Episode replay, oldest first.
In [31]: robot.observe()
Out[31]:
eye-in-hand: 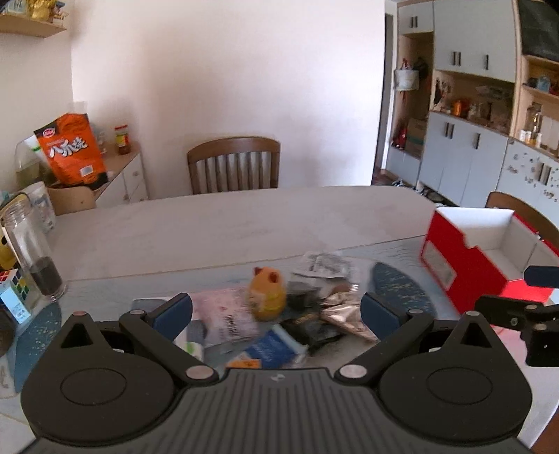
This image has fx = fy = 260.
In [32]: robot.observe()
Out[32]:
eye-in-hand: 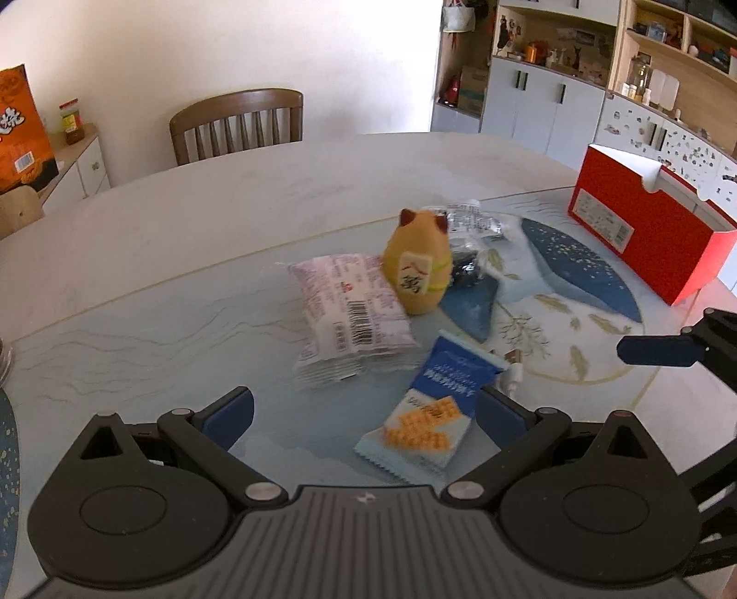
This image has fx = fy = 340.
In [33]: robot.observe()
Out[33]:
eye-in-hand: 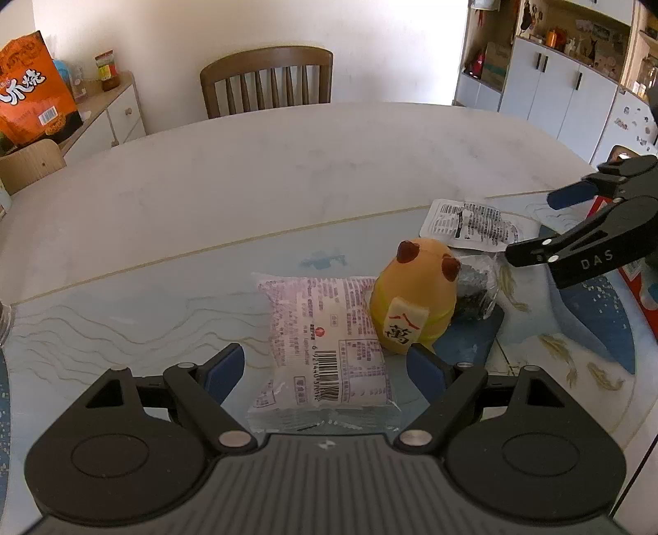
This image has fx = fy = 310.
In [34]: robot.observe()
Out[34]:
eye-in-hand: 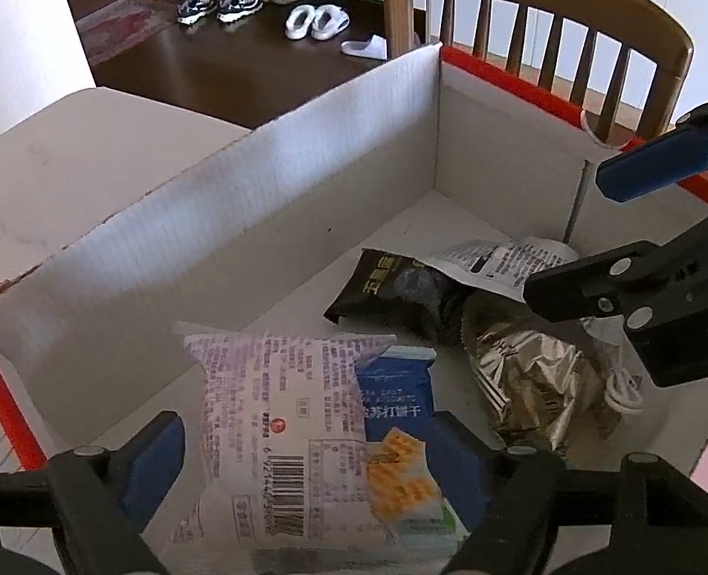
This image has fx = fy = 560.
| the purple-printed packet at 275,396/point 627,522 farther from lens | purple-printed packet at 275,396 |
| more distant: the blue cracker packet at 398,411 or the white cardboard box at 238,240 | white cardboard box |
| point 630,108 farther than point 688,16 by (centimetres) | 33.0 |
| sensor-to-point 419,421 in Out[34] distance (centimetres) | 21.4 |
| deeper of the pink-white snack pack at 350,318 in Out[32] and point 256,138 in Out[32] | point 256,138 in Out[32] |
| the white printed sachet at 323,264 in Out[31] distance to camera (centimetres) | 42.3 |
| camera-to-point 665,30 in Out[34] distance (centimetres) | 55.1 |
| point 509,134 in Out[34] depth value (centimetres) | 28.6 |
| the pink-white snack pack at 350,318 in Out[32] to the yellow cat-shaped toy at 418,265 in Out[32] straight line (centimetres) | 5.4 |
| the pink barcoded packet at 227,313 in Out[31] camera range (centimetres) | 30.4 |
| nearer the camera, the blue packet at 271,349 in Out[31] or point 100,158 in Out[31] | blue packet at 271,349 in Out[31] |
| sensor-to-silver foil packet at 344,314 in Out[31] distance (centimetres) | 29.7 |
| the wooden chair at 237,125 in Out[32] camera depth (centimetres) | 95.0 |
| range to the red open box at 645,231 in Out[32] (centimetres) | 29.9 |
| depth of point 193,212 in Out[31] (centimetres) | 59.3 |
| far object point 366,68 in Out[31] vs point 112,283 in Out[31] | point 366,68 in Out[31] |
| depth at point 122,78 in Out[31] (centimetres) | 89.8 |
